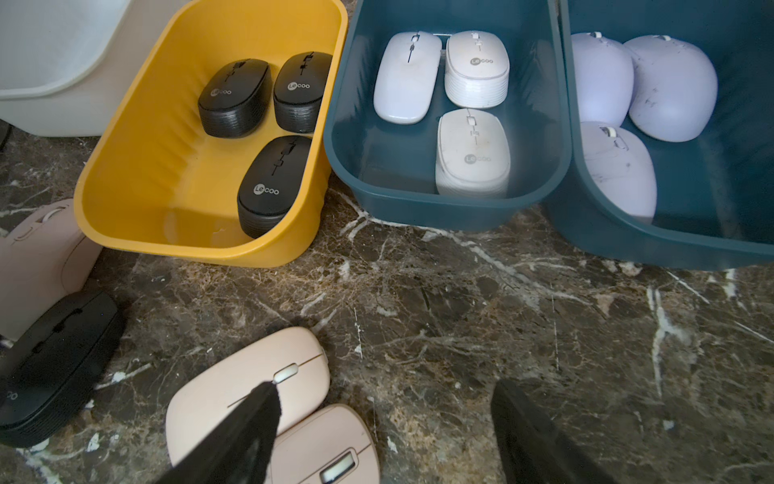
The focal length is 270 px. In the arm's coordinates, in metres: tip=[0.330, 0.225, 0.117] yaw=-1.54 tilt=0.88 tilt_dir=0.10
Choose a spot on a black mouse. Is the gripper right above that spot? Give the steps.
Black mouse: pixel (272, 178)
Spot straight below the gripper: (398, 382)
Error right in the image ≈ -0.098 m
Error up in the image ≈ 0.136 m
Image right, in the arm's axes = (cos(yaw), sin(yaw)) = (cos(-1.54), sin(-1.54)) = (0.031, -1.000)
Image up, in the arm's axes = (-sin(yaw), cos(yaw)) = (1.000, 0.031)
Move = error right × image right + error up × image up = -0.098 × (0.031, -1.000) + 0.136 × (1.000, 0.031) = (0.133, 0.102) m
Goal = tip + move = (0.330, 0.225) + (0.133, 0.102) = (0.463, 0.327) m
Length of the move = √(0.133² + 0.102²) = 0.168 m
Lined up (within 0.02 m)? 0.168 ≥ 0.02, so no
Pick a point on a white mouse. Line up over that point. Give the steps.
White mouse: pixel (406, 74)
Spot straight below the gripper: (398, 382)
Error right in the image ≈ 0.012 m
Error up in the image ≈ 0.245 m
Image right, in the arm's axes = (cos(yaw), sin(yaw)) = (cos(-1.54), sin(-1.54)) = (0.031, -1.000)
Image up, in the arm's axes = (-sin(yaw), cos(yaw)) = (1.000, 0.031)
Move = error right × image right + error up × image up = 0.012 × (0.031, -1.000) + 0.245 × (1.000, 0.031) = (0.245, -0.004) m
Goal = tip + move = (0.330, 0.225) + (0.245, -0.004) = (0.575, 0.221) m
Length of the move = √(0.245² + (-0.004)²) = 0.245 m
Lined up to begin with (within 0.02 m)? 0.245 ≥ 0.02, so no
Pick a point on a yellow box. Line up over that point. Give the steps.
Yellow box: pixel (162, 175)
Spot straight below the gripper: (398, 382)
Error right in the image ≈ -0.206 m
Error up in the image ≈ 0.151 m
Image right, in the arm's axes = (cos(yaw), sin(yaw)) = (cos(-1.54), sin(-1.54)) = (0.031, -1.000)
Image up, in the arm's axes = (-sin(yaw), cos(yaw)) = (1.000, 0.031)
Move = error right × image right + error up × image up = -0.206 × (0.031, -1.000) + 0.151 × (1.000, 0.031) = (0.145, 0.211) m
Goal = tip + move = (0.330, 0.225) + (0.145, 0.211) = (0.475, 0.436) m
Length of the move = √(0.145² + 0.211²) = 0.256 m
Lined up to begin with (within 0.02 m)? 0.256 ≥ 0.02, so no
